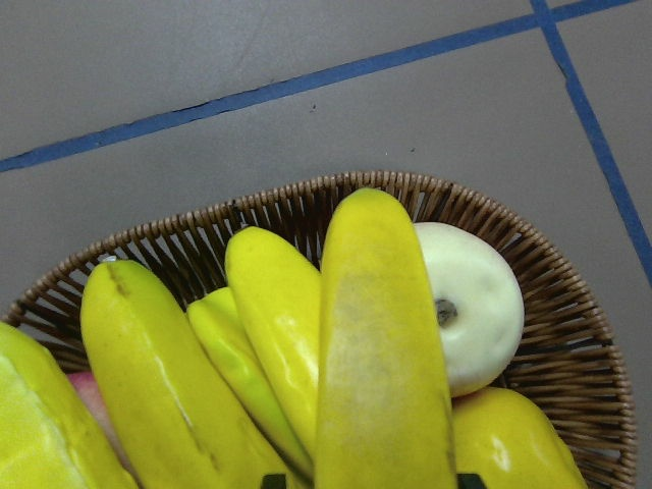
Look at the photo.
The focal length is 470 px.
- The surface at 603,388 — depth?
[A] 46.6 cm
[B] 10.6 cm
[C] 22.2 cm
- C
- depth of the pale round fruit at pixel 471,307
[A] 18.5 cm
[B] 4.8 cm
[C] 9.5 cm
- A
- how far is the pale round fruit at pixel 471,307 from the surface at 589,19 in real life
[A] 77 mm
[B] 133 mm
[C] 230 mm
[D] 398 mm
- C
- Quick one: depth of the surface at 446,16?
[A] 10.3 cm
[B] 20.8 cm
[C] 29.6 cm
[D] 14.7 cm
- C
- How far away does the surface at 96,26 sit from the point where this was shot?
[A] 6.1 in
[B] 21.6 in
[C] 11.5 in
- C
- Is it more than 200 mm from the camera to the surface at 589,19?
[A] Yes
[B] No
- A
